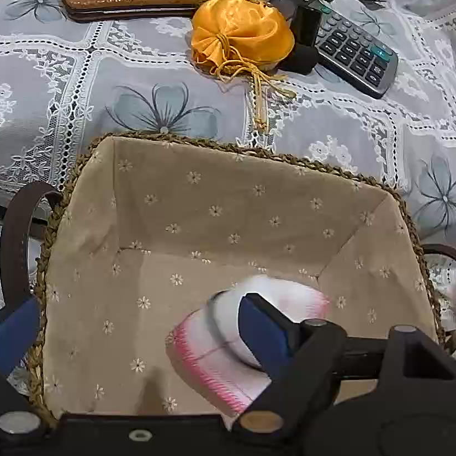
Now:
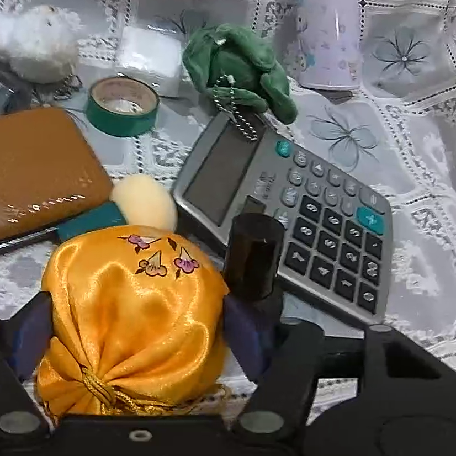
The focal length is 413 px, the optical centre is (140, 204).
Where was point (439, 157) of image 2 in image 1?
[447, 55]
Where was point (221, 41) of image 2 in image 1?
out of view
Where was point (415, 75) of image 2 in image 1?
[432, 0]
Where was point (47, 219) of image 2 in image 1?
[190, 1]
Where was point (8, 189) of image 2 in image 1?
out of view
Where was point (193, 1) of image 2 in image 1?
out of view
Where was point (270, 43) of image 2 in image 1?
out of view
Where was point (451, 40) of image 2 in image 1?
out of view
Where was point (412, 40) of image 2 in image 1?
out of view
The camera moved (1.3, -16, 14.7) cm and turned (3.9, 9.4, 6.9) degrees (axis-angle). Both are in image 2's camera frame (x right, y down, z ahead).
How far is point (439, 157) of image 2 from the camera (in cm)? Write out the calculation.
Match in image 1: (447, 55)
Lens distortion: too large to triangulate
Depth ≈ 32.0 cm
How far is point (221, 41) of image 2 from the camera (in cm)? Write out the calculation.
Match in image 1: out of view, so can't triangulate
Depth ≈ 25.4 cm
